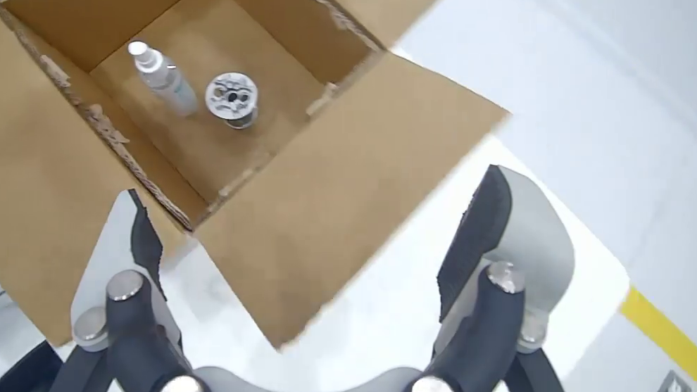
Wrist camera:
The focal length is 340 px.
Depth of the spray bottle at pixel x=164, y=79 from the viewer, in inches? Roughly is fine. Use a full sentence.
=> The estimated depth of the spray bottle at pixel x=164, y=79 from the camera is 14 inches.
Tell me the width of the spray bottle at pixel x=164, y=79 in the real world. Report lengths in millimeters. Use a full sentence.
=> The estimated width of the spray bottle at pixel x=164, y=79 is 37 millimeters.
